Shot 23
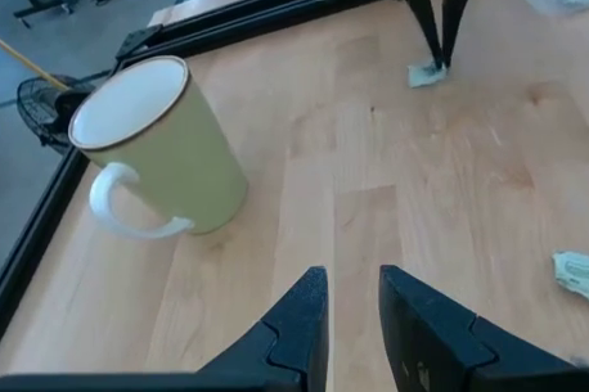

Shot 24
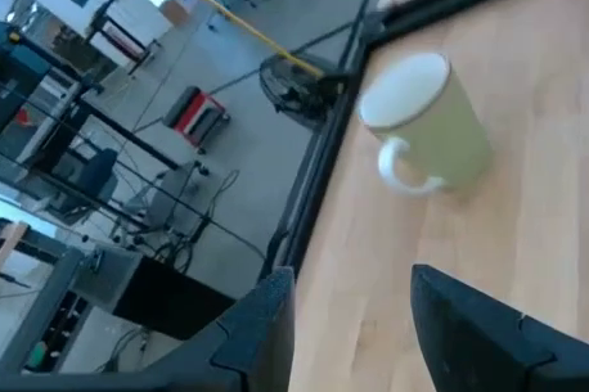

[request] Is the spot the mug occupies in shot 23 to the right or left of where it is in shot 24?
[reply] left
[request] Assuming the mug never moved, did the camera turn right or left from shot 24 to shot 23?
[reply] right
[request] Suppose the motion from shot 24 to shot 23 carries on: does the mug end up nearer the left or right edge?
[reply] left
